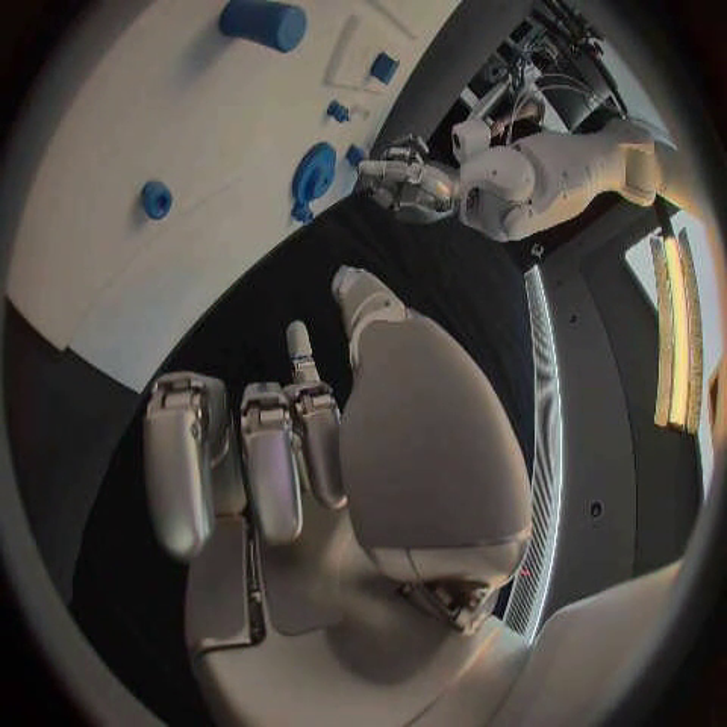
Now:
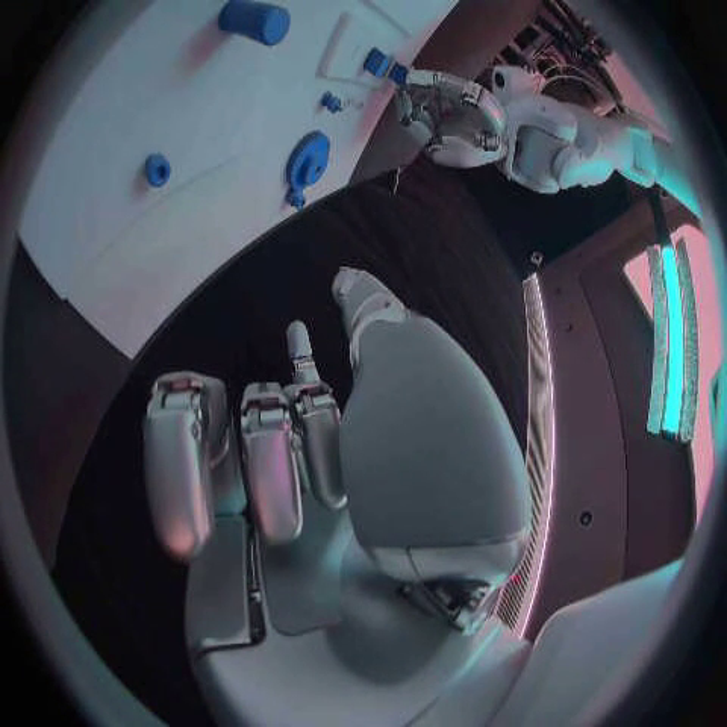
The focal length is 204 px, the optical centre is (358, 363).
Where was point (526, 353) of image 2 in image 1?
[530, 348]
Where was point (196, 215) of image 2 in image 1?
[201, 241]
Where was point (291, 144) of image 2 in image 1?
[297, 158]
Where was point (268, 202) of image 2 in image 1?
[275, 219]
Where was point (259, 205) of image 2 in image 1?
[266, 223]
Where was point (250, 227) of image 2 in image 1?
[257, 247]
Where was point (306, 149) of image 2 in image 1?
[313, 162]
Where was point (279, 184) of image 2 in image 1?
[285, 199]
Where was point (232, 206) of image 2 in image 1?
[238, 228]
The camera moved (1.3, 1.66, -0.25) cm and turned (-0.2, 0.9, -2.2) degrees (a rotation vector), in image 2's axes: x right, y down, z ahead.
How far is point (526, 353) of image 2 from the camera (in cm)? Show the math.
In image 1: (530, 348)
Lens distortion: too large to triangulate
Depth by eye ≈ 142.7 cm
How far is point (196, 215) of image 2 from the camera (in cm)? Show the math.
In image 1: (201, 241)
Lens distortion: too large to triangulate
Depth by eye ≈ 11.6 cm
